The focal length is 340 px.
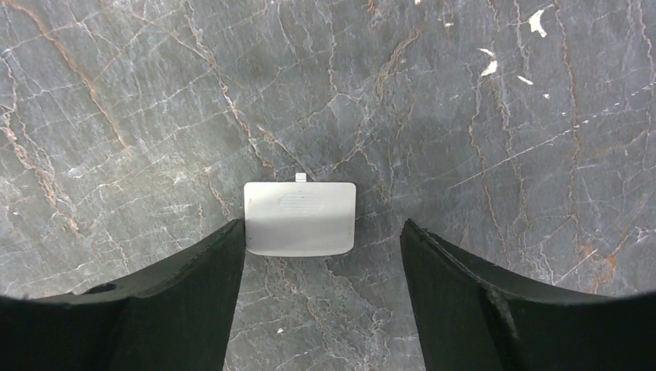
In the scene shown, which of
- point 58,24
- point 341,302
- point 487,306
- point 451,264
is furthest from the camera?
point 341,302

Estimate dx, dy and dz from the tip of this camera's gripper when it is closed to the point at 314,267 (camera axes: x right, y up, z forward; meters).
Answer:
(-0.004, -0.023, 0.014)

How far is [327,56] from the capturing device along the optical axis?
135mm

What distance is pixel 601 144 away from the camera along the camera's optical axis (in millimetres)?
157

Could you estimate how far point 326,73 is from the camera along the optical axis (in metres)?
0.136

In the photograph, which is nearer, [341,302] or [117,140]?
[117,140]

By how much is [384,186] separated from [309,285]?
0.062 meters

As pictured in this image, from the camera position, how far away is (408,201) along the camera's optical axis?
15.7 cm

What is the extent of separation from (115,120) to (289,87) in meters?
0.072

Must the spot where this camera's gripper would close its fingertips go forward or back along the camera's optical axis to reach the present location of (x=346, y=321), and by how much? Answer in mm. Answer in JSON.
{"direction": "forward", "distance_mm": 26}

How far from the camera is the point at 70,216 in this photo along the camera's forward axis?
14.5 cm

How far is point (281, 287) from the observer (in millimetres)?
165

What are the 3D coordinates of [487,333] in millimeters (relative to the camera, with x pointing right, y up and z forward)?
(34, -31, 70)

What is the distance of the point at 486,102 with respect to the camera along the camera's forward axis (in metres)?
0.146

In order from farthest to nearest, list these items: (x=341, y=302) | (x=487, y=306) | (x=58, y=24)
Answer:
1. (x=341, y=302)
2. (x=58, y=24)
3. (x=487, y=306)

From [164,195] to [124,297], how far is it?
9.0 centimetres

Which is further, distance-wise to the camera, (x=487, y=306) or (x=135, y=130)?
(x=135, y=130)

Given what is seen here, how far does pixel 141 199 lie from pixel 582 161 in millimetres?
205

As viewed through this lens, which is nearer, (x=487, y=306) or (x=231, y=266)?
(x=487, y=306)

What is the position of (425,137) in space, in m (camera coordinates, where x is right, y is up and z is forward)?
(0.044, 0.022, 0.148)

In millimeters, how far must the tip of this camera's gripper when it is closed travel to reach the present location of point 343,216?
10

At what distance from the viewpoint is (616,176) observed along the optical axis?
0.535 feet

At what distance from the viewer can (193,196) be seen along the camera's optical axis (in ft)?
0.484

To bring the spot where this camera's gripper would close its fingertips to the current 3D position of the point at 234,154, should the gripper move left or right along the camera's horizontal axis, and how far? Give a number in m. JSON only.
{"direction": "left", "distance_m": 0.038}

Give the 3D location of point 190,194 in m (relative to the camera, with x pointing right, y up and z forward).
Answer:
(-0.060, -0.003, 0.147)

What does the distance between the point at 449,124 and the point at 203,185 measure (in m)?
0.112

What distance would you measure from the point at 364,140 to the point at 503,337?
98 mm
